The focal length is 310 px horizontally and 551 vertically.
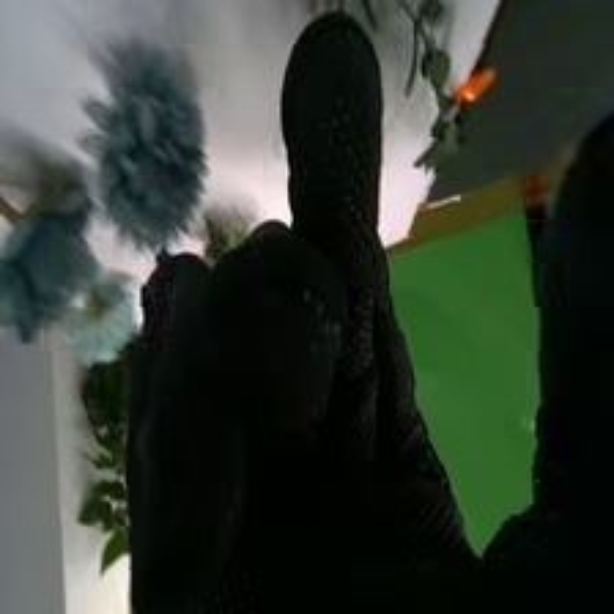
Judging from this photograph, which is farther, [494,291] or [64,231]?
[494,291]

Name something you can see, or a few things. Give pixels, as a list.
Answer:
- leafy stem (439,83)

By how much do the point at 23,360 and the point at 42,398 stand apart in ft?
0.744

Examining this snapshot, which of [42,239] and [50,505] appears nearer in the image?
[42,239]

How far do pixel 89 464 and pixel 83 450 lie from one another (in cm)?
8.4

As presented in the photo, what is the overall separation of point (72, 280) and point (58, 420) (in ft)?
9.584

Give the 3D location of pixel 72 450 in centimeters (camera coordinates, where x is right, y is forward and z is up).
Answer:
(-187.6, 242.5, -65.0)

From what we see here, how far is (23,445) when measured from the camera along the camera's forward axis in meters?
2.306

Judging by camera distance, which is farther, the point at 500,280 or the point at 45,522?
the point at 45,522

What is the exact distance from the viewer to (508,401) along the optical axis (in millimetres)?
407

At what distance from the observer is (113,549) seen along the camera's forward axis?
266.4 centimetres

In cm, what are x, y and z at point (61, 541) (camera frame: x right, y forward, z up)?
(-185.5, 229.2, -99.4)

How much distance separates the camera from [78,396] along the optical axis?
8.234 ft

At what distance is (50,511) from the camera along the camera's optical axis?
228.7cm

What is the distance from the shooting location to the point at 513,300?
0.400 meters

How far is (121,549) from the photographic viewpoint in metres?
2.712

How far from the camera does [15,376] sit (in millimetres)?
2335

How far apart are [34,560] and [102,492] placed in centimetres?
47.0
